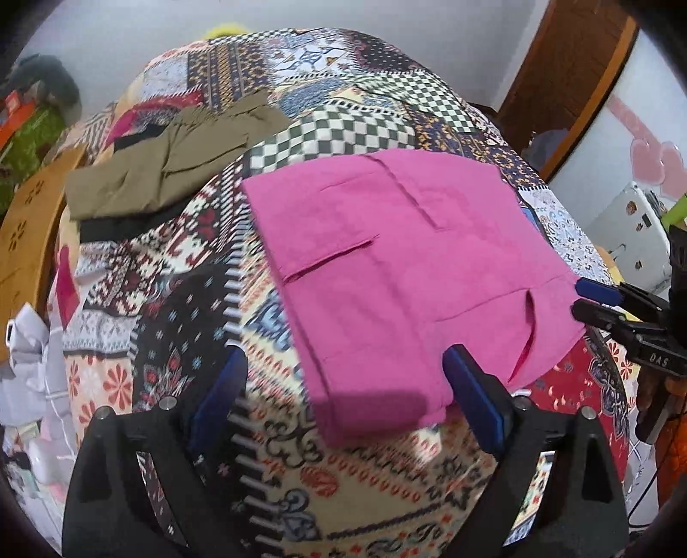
**Tell me the distance from the viewpoint to pixel x=214, y=457.**
9.0cm

**Estimate how far pixel x=484, y=193 lies from pixel x=454, y=276 in the physical scene.**
14.5cm

**What distance separates pixel x=214, y=457 from pixel x=291, y=426?**
4.2cm

**Not the pixel distance, the real one: how far is pixel x=471, y=83 from pixel x=267, y=203?**
225.3cm

**Identify the one closer to the camera: pixel x=291, y=426 or pixel x=484, y=193.**
pixel x=291, y=426

**Give me the range from the camera to pixel x=267, y=203.**
15.8cm

**At what distance from the camera does pixel x=454, y=276 appear?**
13.9cm

